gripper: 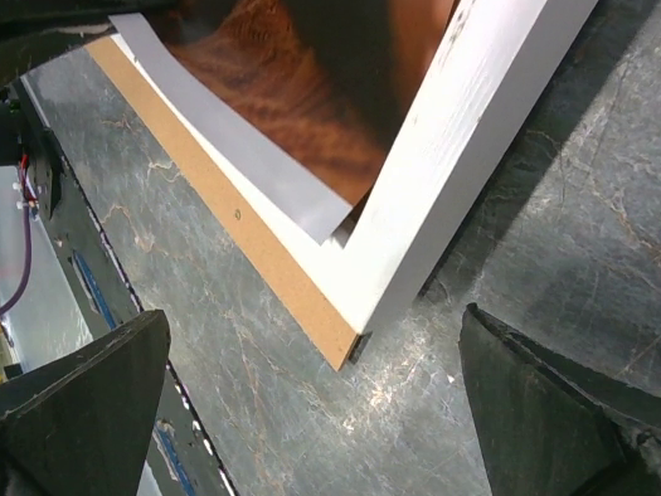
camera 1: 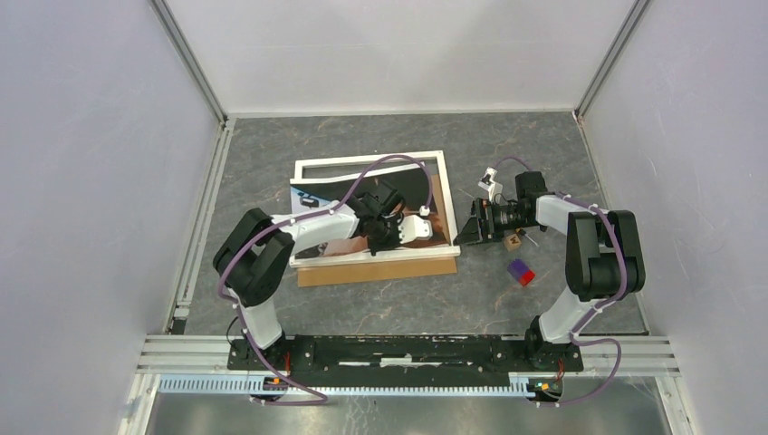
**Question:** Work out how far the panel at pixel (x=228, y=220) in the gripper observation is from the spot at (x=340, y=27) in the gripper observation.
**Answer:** roughly 11.5 centimetres

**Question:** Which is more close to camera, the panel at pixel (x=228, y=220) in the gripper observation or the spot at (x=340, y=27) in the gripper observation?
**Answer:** the spot at (x=340, y=27) in the gripper observation

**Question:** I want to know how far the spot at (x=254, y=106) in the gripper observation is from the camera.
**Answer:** roughly 21.0 centimetres

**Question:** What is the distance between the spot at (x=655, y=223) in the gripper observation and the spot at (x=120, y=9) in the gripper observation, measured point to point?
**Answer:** roughly 22.0 centimetres

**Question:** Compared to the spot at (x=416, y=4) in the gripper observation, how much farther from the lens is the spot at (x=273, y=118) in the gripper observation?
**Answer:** roughly 4.4 centimetres

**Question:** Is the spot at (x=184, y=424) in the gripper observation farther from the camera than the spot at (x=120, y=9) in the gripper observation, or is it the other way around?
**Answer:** the spot at (x=184, y=424) in the gripper observation

